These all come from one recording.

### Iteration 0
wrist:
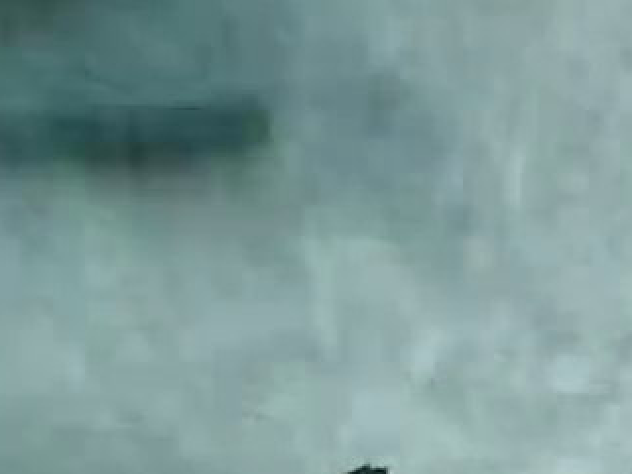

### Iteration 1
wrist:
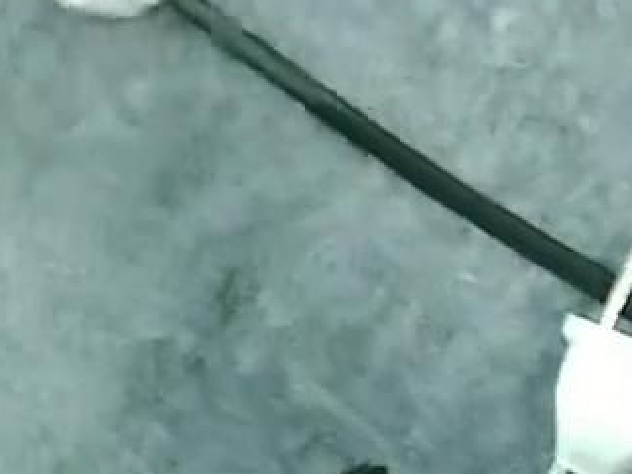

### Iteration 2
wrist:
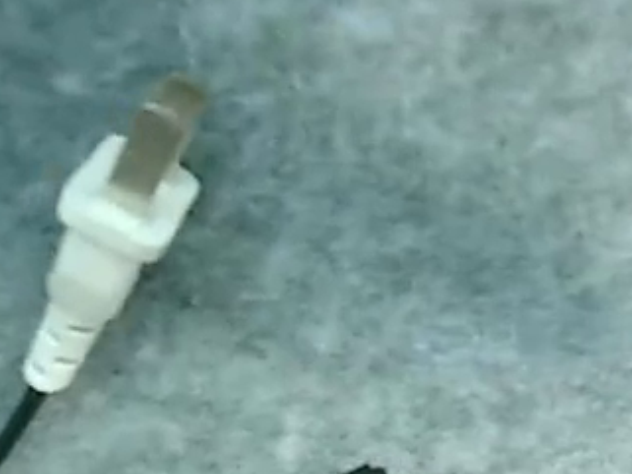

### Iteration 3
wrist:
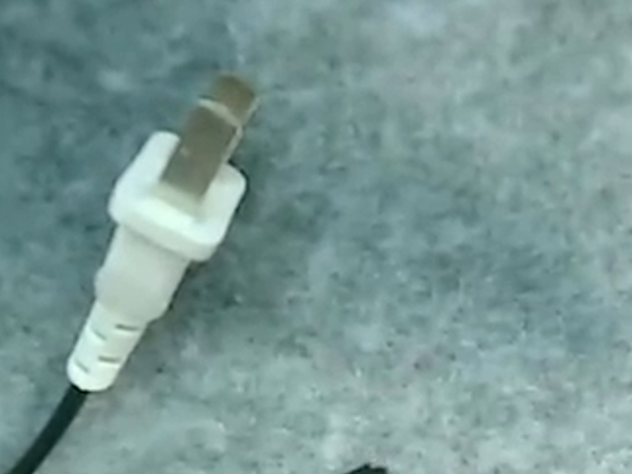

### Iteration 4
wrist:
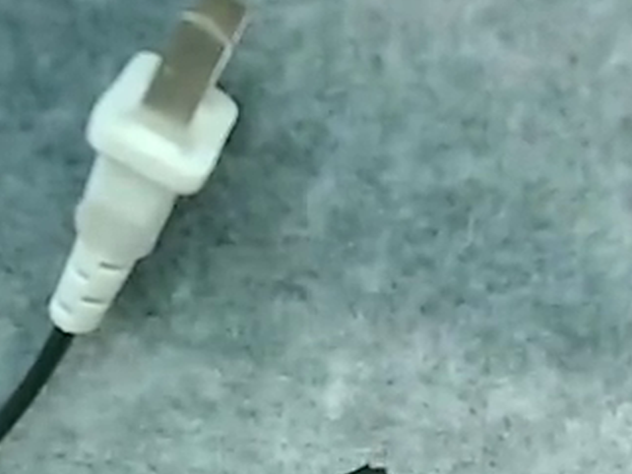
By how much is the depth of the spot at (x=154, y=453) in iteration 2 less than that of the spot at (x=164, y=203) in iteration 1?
3.4 cm.
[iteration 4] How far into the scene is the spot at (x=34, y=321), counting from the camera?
~14.6 cm.
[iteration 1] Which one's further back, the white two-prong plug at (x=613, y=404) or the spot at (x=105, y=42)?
The spot at (x=105, y=42).
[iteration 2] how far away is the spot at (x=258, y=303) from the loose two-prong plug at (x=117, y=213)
~3.1 cm.
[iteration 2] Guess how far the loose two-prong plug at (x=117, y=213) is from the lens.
~12.0 cm.
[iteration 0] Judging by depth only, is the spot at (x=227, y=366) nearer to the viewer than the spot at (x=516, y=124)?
No.
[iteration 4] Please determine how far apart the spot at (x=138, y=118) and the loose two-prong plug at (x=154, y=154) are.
~0.4 cm.
